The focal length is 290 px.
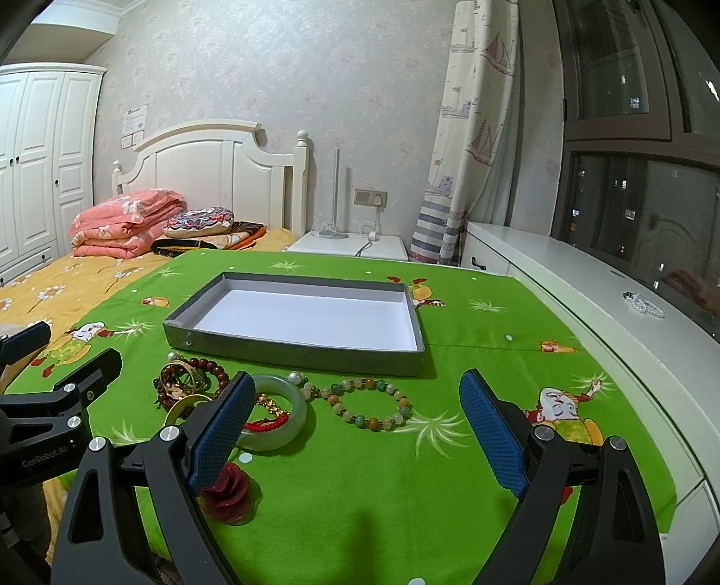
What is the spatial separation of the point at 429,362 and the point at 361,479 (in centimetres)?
16.4

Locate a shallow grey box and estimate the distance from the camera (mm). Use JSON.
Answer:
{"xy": [282, 352], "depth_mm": 275}

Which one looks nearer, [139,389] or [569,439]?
[569,439]

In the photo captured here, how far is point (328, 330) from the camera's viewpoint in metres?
0.352

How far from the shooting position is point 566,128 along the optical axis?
80.1 centimetres

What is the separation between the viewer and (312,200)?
5.013 ft

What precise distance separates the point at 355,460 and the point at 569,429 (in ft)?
0.693

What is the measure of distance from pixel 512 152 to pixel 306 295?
977 mm

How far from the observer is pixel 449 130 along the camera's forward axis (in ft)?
3.555

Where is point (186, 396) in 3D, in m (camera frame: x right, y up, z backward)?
(-0.159, -0.094, -0.215)

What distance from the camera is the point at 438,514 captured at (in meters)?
0.147

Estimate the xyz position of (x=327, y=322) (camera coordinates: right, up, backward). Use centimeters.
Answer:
(-4.2, -3.9, -36.9)

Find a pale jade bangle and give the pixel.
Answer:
[282, 412]

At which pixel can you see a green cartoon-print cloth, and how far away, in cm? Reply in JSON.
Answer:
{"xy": [356, 480], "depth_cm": 17.4}

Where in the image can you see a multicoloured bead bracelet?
(367, 403)

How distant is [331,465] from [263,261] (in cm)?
47.8

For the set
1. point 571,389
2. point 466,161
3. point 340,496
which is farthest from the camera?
point 466,161

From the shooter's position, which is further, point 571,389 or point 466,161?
point 466,161

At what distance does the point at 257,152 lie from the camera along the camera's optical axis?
54.84 inches

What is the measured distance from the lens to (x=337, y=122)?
135.2 centimetres

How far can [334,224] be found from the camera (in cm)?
156.7
